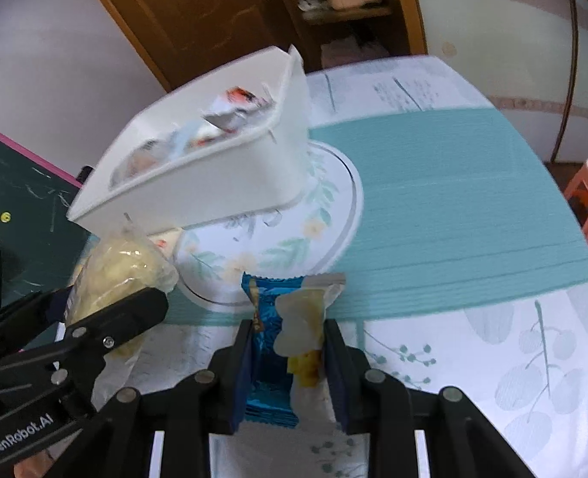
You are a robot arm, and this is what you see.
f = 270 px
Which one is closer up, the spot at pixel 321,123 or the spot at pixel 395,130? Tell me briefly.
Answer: I'd say the spot at pixel 395,130.
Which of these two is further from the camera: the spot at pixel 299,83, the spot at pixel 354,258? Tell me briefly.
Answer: Looks like the spot at pixel 299,83.
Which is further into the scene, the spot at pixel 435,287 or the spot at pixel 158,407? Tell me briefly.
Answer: That would be the spot at pixel 435,287.
